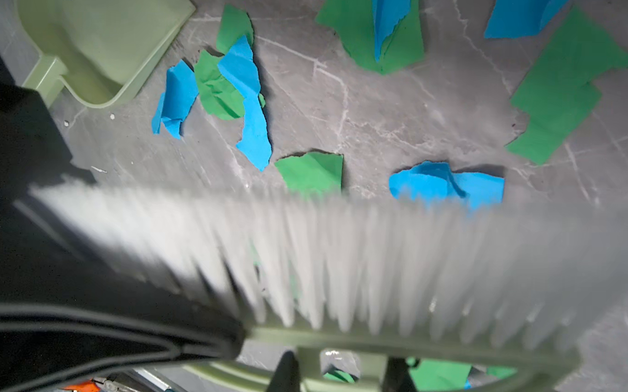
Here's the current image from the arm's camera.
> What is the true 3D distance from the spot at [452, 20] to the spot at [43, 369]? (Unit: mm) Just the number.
223
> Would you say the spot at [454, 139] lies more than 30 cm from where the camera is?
No.
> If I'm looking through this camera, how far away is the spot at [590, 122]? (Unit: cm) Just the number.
16.4
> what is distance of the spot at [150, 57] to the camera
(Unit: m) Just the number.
0.253
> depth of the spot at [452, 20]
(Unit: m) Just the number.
0.176
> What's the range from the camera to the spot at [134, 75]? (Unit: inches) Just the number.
9.8
